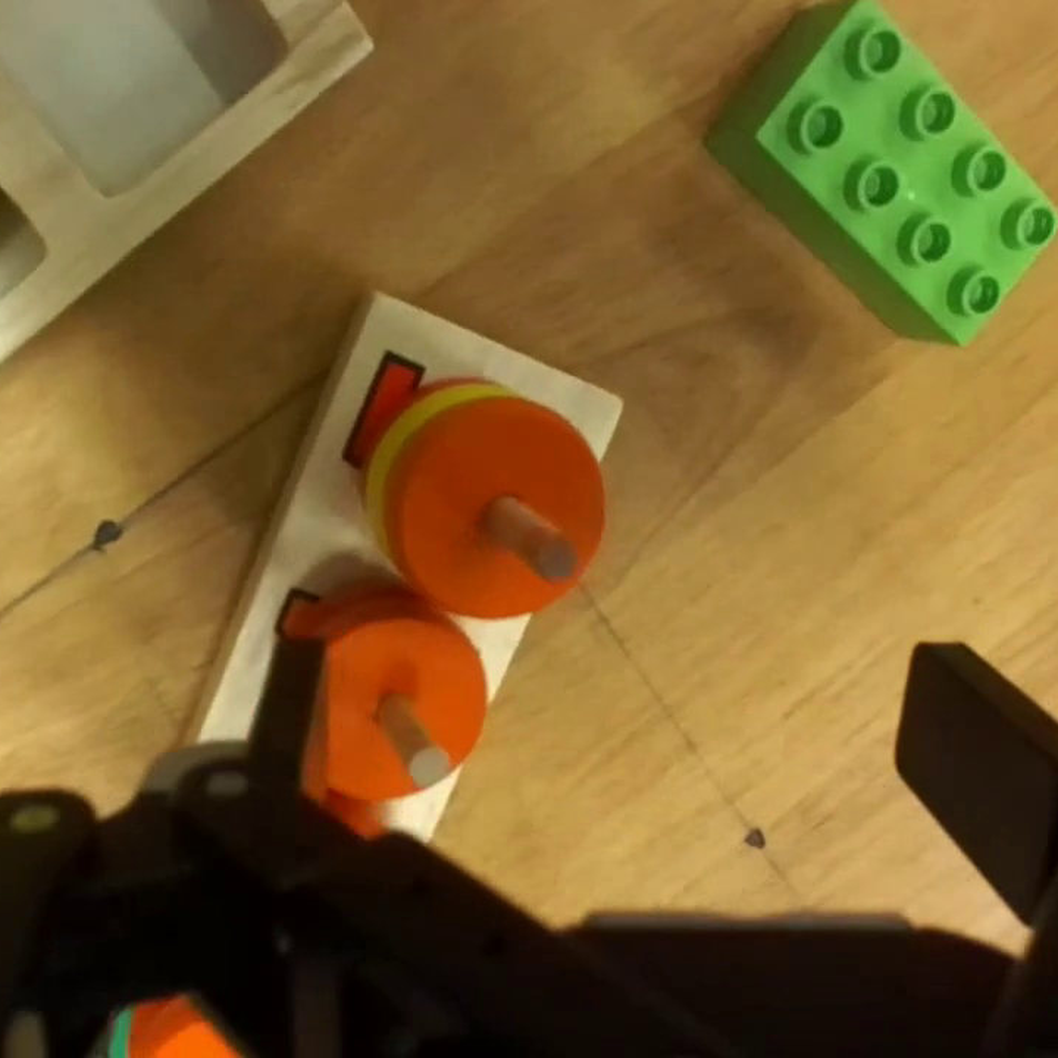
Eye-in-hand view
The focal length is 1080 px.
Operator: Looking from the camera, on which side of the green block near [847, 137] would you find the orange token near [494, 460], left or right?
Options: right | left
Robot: left
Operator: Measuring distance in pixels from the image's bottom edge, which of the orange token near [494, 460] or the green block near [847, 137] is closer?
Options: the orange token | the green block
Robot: the orange token
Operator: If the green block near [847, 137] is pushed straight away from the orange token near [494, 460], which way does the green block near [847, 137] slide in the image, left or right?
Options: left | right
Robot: right
